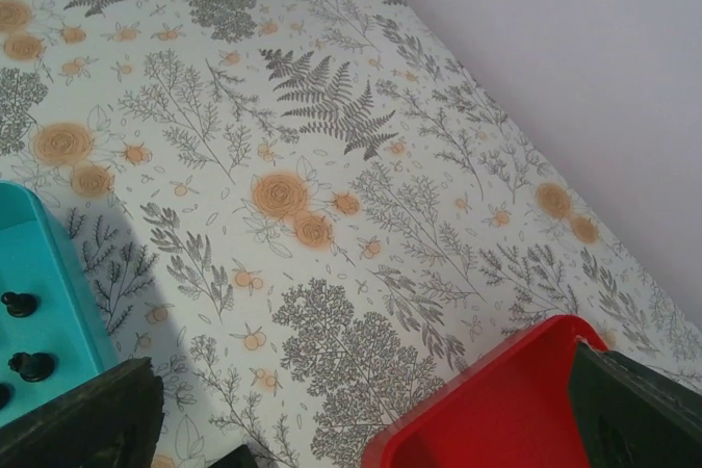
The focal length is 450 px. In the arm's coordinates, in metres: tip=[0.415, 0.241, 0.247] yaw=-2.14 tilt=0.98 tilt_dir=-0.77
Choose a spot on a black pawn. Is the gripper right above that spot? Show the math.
Black pawn: pixel (34, 366)
Going straight down, the gripper lands at: (280, 439)
Gap right in the image ~ -0.151 m
Gap up in the image ~ 0.035 m
Image right, in the arm's axes = (cos(yaw), sin(yaw)) = (cos(-2.14), sin(-2.14)) = (-0.539, -0.842)
Image up, in the arm's axes = (-sin(yaw), cos(yaw)) = (0.842, -0.539)
Move = gap right * image right + gap up * image up = -0.151 * (-0.539, -0.842) + 0.035 * (0.842, -0.539) = (0.111, 0.108) m
Goal = tip + move = (0.415, 0.241) + (0.111, 0.108) = (0.526, 0.349) m
Distance to move = sqrt(0.111**2 + 0.108**2) = 0.155 m
Lined up (within 0.02 m)? 0.155 >= 0.02, so no
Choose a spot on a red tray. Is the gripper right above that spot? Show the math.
Red tray: pixel (497, 420)
Going straight down, the gripper lands at: (280, 439)
Gap right in the image ~ 0.157 m
Gap up in the image ~ 0.015 m
Image right, in the arm's axes = (cos(yaw), sin(yaw)) = (cos(-2.14), sin(-2.14)) = (-0.539, -0.842)
Image up, in the arm's axes = (-sin(yaw), cos(yaw)) = (0.842, -0.539)
Move = gap right * image right + gap up * image up = 0.157 * (-0.539, -0.842) + 0.015 * (0.842, -0.539) = (-0.072, -0.140) m
Goal = tip + move = (0.415, 0.241) + (-0.072, -0.140) = (0.343, 0.101) m
Distance to move = sqrt((-0.072)**2 + (-0.140)**2) = 0.157 m
Lined up (within 0.02 m)? 0.157 >= 0.02, so no
